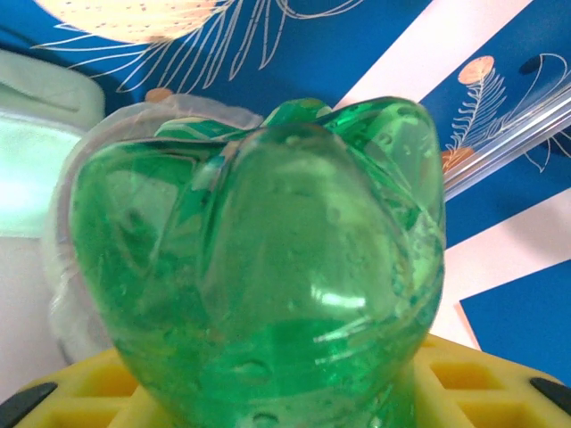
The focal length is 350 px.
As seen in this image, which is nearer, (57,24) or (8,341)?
(57,24)

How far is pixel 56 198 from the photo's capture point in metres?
0.243

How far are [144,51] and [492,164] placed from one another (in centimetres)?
66.8

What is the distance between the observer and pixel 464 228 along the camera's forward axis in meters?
0.758

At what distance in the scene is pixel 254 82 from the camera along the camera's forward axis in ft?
1.450

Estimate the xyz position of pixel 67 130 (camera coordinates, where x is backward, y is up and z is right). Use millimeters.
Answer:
(-328, 78, -206)

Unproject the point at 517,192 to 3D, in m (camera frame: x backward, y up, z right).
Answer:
(-0.679, 0.042, 0.453)

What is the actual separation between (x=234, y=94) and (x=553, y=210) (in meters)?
0.598

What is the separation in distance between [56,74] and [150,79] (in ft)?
0.306

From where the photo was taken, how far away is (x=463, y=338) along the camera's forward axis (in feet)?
2.413

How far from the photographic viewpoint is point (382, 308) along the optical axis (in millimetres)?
60

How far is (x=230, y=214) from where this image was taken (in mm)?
61

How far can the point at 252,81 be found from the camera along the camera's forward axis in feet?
1.443

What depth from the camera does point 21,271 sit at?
443mm

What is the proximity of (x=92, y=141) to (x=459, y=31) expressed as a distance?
1.457 feet

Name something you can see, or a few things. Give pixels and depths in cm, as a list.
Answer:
- mint-green case (22, 170): 35.6 cm
